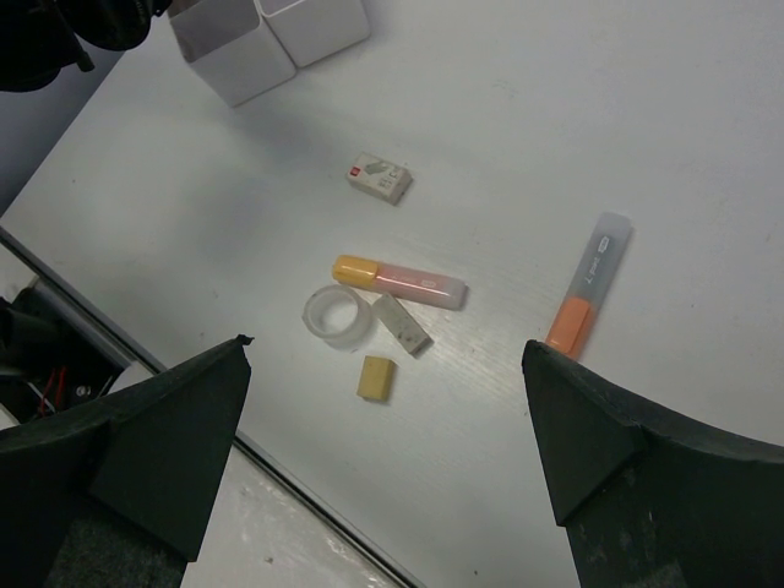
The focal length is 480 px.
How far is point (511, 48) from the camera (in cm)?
44.9
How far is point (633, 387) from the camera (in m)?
0.323
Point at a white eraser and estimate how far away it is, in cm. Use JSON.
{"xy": [380, 178], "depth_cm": 42.9}
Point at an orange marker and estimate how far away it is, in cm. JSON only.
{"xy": [600, 262], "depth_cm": 34.4}
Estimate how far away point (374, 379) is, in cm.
37.5
